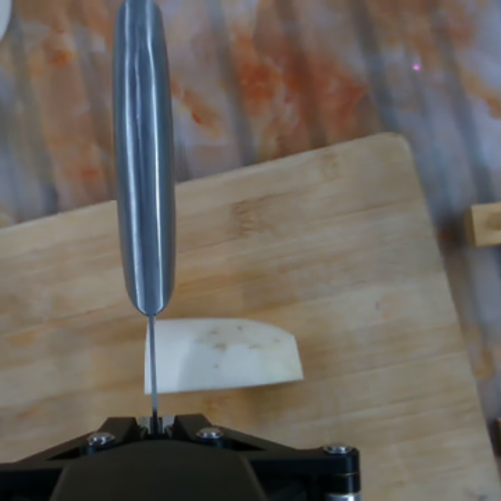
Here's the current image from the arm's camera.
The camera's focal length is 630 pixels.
Can u tell how long the white radish @ (219, 354) is
Measure in m.
=> 0.073 metres
Estimate the camera's range to the white radish @ (219, 354). Measure in m.
=> 0.313 metres
